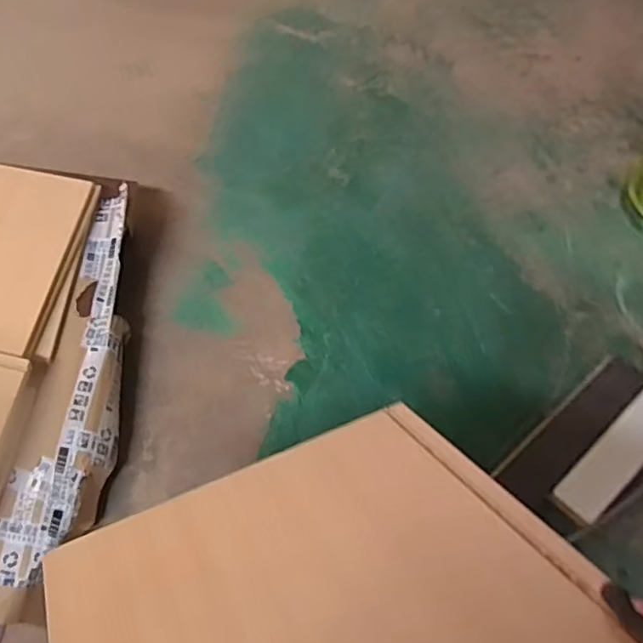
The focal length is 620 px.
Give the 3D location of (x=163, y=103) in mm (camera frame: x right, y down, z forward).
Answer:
(-476, -652, 1843)

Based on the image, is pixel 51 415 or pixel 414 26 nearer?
pixel 51 415

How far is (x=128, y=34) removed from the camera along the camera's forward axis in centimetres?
208.2

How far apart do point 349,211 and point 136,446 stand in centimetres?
83.4

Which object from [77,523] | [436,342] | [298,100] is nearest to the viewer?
[77,523]

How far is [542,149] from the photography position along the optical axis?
191.6cm

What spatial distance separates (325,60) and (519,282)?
32.71 inches

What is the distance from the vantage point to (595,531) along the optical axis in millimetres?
1413

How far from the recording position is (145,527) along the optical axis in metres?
0.716

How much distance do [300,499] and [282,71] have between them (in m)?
1.425

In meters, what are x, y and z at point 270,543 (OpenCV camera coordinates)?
(-0.058, 0.249, 0.680)

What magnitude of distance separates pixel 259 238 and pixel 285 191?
0.178 m

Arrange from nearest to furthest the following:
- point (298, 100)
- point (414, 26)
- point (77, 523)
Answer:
point (77, 523)
point (298, 100)
point (414, 26)

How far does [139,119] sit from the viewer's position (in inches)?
71.74

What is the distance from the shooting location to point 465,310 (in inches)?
63.27

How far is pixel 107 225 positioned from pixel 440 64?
113.1cm

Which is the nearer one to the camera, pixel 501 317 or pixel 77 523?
pixel 77 523

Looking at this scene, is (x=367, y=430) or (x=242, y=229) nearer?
(x=367, y=430)

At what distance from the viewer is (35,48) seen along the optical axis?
200.3 centimetres

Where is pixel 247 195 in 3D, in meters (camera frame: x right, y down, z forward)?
(-0.207, -0.336, 1.684)

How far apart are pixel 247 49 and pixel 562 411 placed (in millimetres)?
1295

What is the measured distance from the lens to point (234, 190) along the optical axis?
1685mm

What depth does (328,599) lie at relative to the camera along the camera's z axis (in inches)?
24.05
